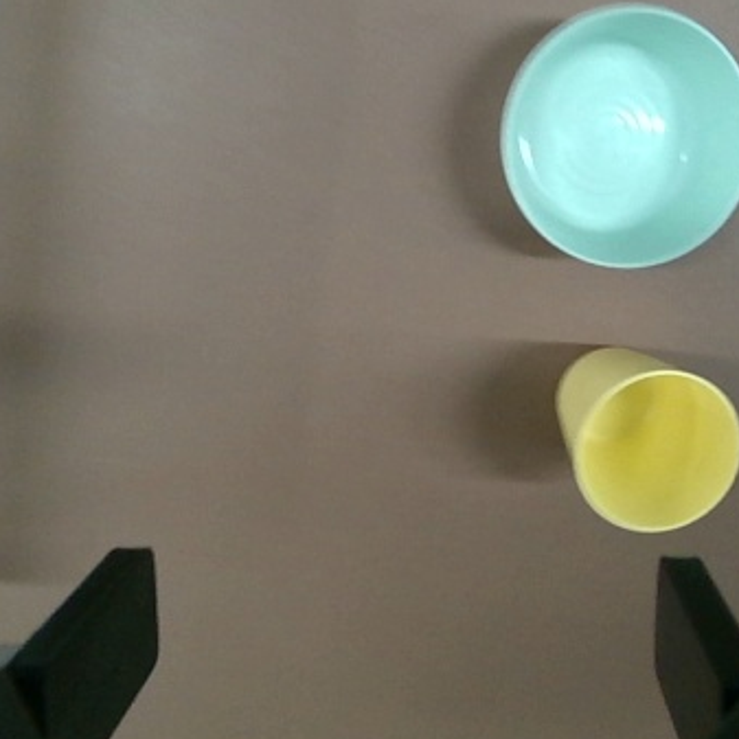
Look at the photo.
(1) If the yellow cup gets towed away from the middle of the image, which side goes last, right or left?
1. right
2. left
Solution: 2. left
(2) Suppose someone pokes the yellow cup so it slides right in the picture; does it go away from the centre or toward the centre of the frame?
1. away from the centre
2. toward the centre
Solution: 1. away from the centre
